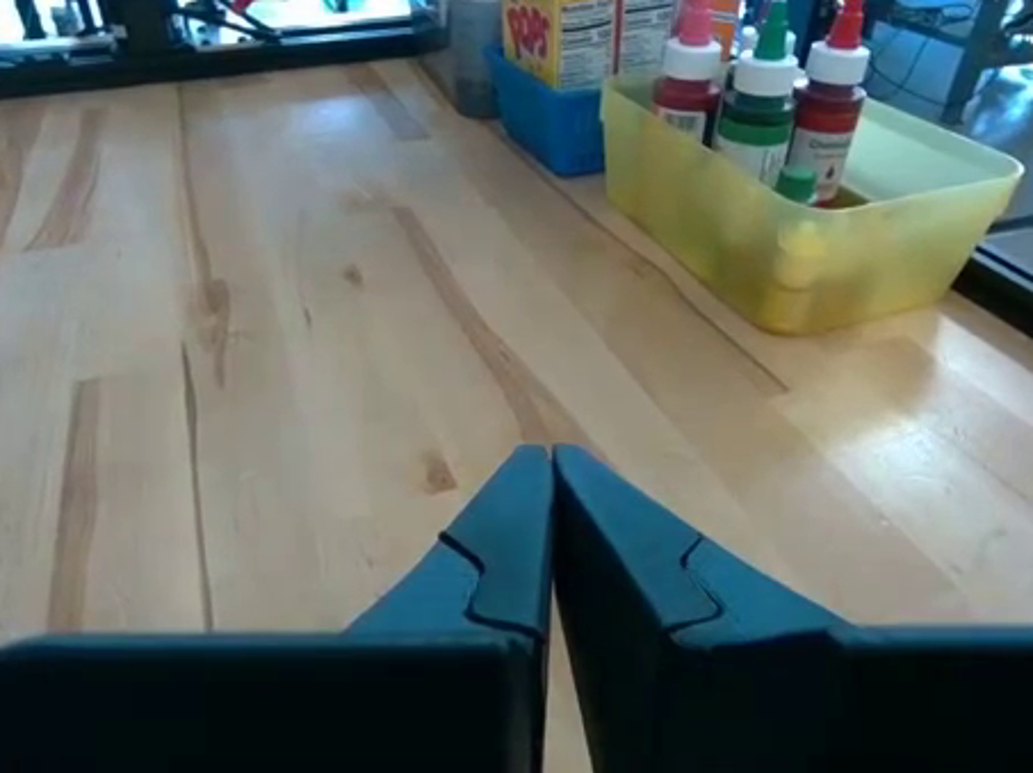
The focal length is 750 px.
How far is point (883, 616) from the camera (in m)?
0.221
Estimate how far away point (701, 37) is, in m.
0.367
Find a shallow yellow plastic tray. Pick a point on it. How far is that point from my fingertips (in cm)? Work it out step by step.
Where the fingertips would meet: pixel (565, 489), depth ≈ 10.9 cm
Shallow yellow plastic tray: pixel (812, 270), depth ≈ 30.9 cm
Forward = object depth − fingertip depth = 30.9 − 10.9 = 20.0 cm
Right of the fingertips ≈ 12.3 cm
Down from the fingertips ≈ -5.7 cm
Distance = √(forward² + right² + down²) = √(20.0² + 12.3² + (-5.7)²) = 24.2 cm
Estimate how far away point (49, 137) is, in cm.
52.4
